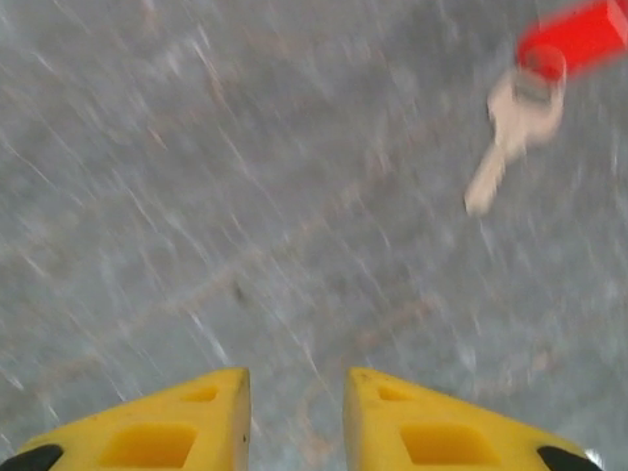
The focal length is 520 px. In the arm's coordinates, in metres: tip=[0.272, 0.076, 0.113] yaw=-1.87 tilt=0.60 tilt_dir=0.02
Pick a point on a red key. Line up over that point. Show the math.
Red key: pixel (614, 23)
Going straight down, the gripper lands at: (354, 320)
Error right in the image ≈ 0.094 m
Error up in the image ≈ 0.108 m
Image right, in the arm's axes = (cos(yaw), sin(yaw)) = (cos(-1.87), sin(-1.87)) = (-0.295, -0.956)
Image up, in the arm's axes = (-sin(yaw), cos(yaw)) = (0.956, -0.295)
Move = error right * image right + error up * image up = 0.094 * (-0.295, -0.956) + 0.108 * (0.956, -0.295) = (0.076, -0.122) m
Goal = tip + move = (0.272, 0.076) + (0.076, -0.122) = (0.348, -0.046) m
Length of the move = sqrt(0.076^2 + (-0.122)^2) = 0.144 m
Lined up already (within 0.02 m)? 0.144 >= 0.02, so no
